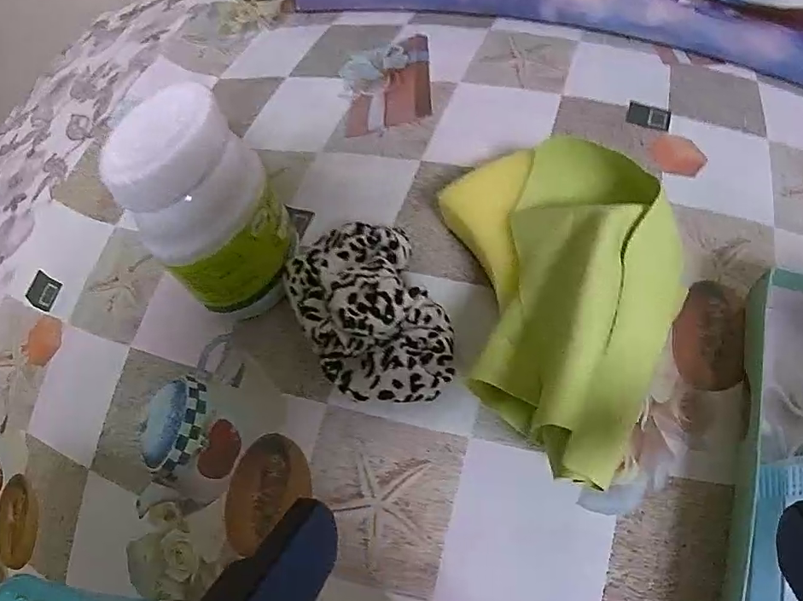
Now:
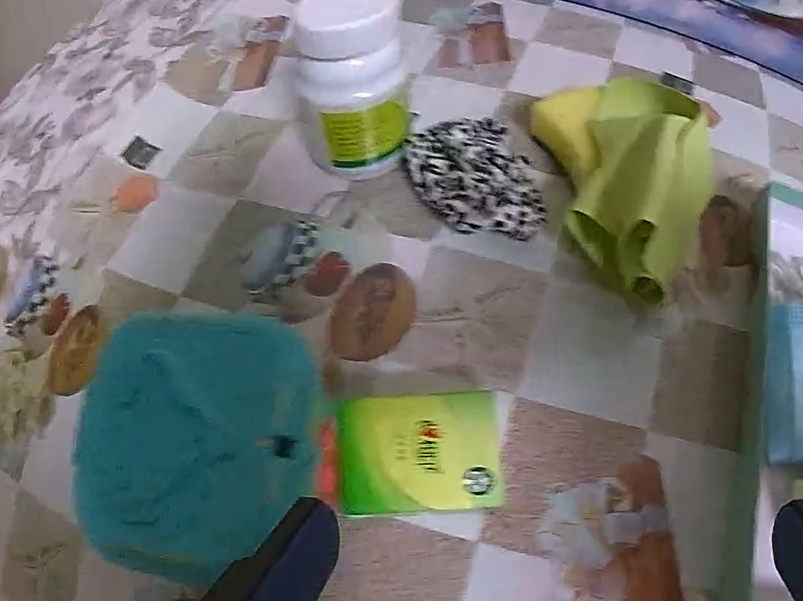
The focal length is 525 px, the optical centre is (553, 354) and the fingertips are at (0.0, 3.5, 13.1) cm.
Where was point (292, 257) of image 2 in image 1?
[183, 426]
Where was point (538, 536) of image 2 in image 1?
out of view
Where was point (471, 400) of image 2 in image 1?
out of view
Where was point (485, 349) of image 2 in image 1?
[392, 545]
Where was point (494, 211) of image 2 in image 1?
[379, 374]
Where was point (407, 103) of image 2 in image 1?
[282, 215]
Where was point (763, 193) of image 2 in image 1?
[760, 280]
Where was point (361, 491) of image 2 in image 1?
out of view
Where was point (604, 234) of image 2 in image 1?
[519, 402]
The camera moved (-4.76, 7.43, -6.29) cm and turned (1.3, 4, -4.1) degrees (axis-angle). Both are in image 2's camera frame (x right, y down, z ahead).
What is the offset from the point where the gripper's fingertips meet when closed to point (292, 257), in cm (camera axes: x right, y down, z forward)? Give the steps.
In image 1: (183, 426)
Lens distortion: too large to triangulate
Depth by eye ≈ 24.2 cm
Right of the camera ≈ -13.4 cm
Down from the camera ≈ -5.0 cm
From the fingertips = (right, down, depth) - fingertips = (-13.4, -5.0, 24.2) - (0.0, 3.5, 13.1) = (-13.4, -8.5, 11.1) cm
If I closed now, would that point be between the fingertips? no
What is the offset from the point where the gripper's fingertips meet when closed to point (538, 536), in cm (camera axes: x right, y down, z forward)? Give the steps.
In image 1: out of view, so can't triangulate
Depth by eye ≈ 20.9 cm
Right of the camera ≈ -0.6 cm
Down from the camera ≈ 7.6 cm
From the fingertips = (right, down, depth) - fingertips = (-0.6, 7.6, 20.9) - (0.0, 3.5, 13.1) = (-0.6, 4.1, 7.8) cm
If I closed now, would that point be between the fingertips? no
